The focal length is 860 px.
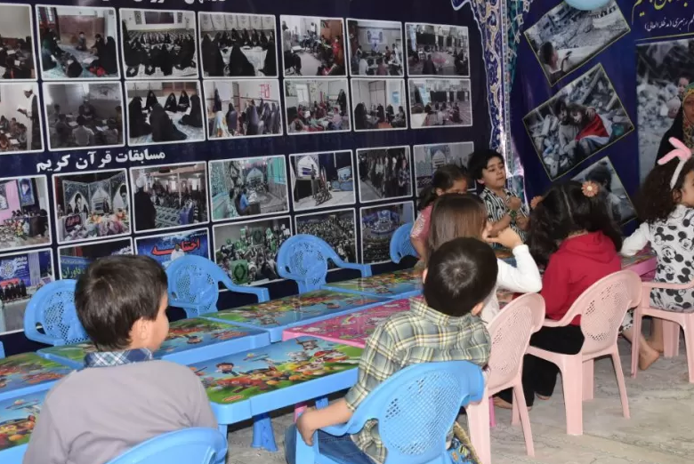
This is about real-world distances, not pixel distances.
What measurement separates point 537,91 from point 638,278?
12.4 ft

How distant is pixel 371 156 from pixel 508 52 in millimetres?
1879

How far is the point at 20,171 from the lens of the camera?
502 centimetres

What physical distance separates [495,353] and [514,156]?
472 centimetres

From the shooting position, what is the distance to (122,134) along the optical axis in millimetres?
5457

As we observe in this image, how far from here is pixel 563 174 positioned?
764 centimetres

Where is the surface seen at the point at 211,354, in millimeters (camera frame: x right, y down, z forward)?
(-539, 486, 3415)

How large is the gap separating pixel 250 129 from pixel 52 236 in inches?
64.0

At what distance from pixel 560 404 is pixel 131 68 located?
3.29m

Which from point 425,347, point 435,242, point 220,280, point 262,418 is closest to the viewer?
point 425,347

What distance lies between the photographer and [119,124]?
5.44 meters

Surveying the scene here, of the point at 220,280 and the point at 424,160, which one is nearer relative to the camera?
the point at 220,280

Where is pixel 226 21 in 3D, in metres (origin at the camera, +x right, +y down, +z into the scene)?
(-0.83, -1.45, 5.92)

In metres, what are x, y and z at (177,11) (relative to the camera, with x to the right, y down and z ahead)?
(-1.11, -1.45, 5.66)

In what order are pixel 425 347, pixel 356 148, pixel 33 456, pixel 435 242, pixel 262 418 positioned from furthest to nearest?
pixel 356 148, pixel 262 418, pixel 435 242, pixel 425 347, pixel 33 456

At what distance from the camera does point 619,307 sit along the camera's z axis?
415cm

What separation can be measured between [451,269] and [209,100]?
11.9ft

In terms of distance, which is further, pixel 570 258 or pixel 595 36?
pixel 595 36

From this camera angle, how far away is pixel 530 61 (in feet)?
25.2

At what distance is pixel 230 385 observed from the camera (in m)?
2.88

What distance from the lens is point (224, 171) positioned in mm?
6004

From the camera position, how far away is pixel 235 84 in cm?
600

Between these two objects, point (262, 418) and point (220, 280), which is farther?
point (220, 280)
